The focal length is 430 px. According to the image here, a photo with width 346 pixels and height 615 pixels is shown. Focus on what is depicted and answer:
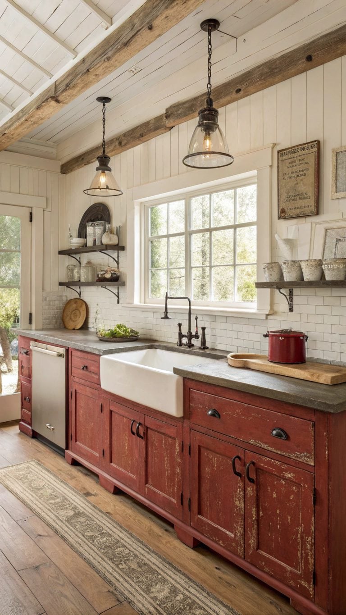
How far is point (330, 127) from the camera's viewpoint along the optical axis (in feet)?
8.00

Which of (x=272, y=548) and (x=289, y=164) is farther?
(x=289, y=164)

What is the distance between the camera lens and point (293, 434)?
1.86 meters

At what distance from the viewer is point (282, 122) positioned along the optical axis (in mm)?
2689

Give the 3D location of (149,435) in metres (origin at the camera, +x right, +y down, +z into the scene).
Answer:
(-0.15, 0.80, 2.71)

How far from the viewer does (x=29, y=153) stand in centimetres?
495

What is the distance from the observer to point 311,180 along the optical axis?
98.8 inches

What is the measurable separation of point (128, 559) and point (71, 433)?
1.49m

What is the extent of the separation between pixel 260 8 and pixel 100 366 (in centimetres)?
255

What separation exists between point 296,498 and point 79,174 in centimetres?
414

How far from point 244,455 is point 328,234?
1300mm

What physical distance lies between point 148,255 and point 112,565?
2.53 metres

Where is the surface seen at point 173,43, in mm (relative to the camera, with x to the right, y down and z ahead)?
(5, -1833, 2992)

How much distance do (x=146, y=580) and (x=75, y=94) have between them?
319 cm

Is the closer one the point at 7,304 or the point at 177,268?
the point at 177,268

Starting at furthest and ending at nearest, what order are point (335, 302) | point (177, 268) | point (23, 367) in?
point (23, 367) > point (177, 268) > point (335, 302)

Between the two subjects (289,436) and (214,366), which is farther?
(214,366)

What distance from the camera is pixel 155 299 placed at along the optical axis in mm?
3922

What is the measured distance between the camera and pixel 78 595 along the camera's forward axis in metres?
2.06

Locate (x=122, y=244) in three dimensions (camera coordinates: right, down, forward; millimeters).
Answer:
(-488, -608, 4184)

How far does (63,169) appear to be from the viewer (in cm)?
507

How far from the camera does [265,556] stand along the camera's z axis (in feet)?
6.58

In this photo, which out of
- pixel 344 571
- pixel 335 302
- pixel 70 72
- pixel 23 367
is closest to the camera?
pixel 344 571
